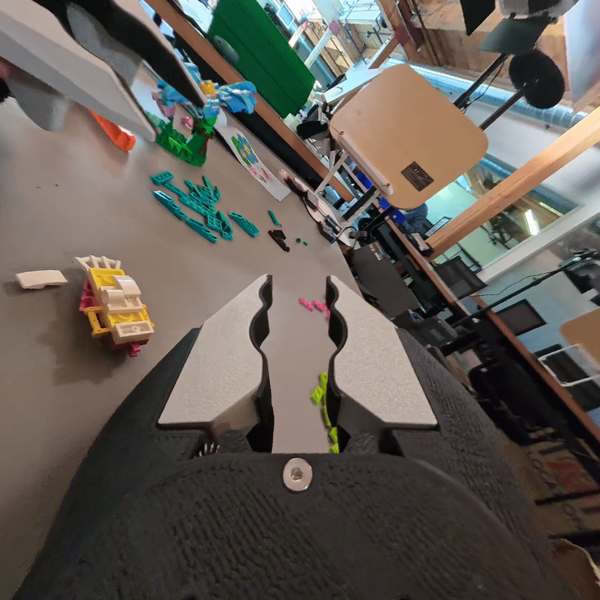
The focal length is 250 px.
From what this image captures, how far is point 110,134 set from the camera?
0.237m

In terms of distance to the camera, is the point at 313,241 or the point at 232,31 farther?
the point at 232,31

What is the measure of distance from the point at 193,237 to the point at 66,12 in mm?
142

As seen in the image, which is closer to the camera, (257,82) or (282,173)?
(282,173)

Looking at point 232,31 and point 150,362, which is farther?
point 232,31

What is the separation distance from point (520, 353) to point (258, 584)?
68.53 inches

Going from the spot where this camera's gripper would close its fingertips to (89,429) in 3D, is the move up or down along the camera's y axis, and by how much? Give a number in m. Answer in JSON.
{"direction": "down", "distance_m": 0.069}

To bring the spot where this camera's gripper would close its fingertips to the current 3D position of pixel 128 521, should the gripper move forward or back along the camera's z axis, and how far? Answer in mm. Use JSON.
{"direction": "back", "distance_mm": 109}

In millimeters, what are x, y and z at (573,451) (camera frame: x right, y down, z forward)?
(1141, 630, 1050)

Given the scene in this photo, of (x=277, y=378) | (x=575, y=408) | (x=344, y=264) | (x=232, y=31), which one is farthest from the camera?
(x=575, y=408)

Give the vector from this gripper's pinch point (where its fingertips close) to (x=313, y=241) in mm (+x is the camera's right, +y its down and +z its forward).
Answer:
(28, -102, 344)

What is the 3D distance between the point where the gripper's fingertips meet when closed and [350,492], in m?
0.117

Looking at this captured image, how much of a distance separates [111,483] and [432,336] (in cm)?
50.5

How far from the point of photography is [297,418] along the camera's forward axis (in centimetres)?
19.5

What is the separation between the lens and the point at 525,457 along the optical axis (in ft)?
8.975

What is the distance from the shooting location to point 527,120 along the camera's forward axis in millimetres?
3766

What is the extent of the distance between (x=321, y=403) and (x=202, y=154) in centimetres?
34.1

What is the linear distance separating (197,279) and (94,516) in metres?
0.178

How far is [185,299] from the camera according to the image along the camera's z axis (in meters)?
0.188

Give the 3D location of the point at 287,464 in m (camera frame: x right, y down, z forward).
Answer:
(-0.003, 0.034, 0.052)

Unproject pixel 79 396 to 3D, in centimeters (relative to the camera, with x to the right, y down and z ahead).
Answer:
(-9.9, 4.3, 11.3)

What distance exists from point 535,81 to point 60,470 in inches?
100.27

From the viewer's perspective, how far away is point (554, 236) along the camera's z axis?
3103 mm

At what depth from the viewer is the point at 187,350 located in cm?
8.5

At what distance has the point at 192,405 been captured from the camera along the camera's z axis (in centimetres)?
6.8

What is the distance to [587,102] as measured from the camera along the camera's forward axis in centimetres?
212.3

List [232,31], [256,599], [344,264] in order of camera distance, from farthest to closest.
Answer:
1. [232,31]
2. [344,264]
3. [256,599]
